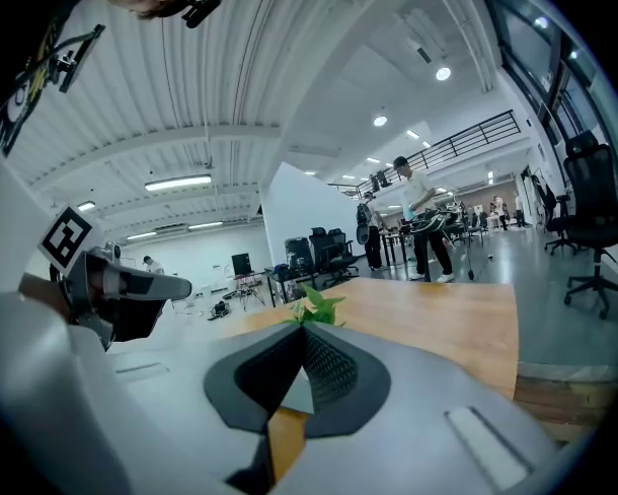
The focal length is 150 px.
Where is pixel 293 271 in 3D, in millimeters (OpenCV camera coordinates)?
(-203, 309, 1951)

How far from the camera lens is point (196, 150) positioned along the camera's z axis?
182.0 cm

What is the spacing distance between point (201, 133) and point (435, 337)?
8.609 feet

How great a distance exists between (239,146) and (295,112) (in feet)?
3.883

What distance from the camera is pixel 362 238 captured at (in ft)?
10.254

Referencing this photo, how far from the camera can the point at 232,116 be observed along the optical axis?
4.762 feet

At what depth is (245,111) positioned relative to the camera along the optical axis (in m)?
1.451

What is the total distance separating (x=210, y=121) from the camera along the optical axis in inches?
54.95

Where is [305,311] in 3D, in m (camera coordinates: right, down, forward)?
(-0.008, 0.158, 0.356)

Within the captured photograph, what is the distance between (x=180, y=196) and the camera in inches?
106.76

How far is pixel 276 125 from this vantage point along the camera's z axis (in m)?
1.840

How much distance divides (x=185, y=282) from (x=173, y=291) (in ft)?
0.067

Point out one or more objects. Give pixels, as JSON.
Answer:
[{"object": "leaves", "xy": [316, 308]}]

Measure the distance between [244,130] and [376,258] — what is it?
331.5cm

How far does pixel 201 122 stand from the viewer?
1.350m
